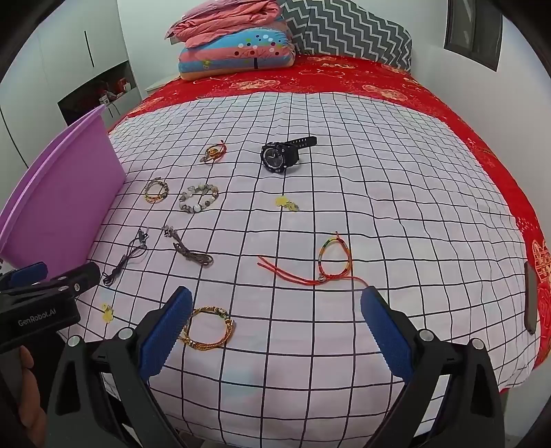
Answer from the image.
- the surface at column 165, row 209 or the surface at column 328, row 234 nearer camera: the surface at column 328, row 234
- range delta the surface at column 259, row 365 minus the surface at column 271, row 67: -0.676 metres
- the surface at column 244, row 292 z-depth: 0.238 metres
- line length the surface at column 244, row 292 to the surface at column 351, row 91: 0.822 metres
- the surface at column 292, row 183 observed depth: 0.338 metres
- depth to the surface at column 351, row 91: 0.653 metres
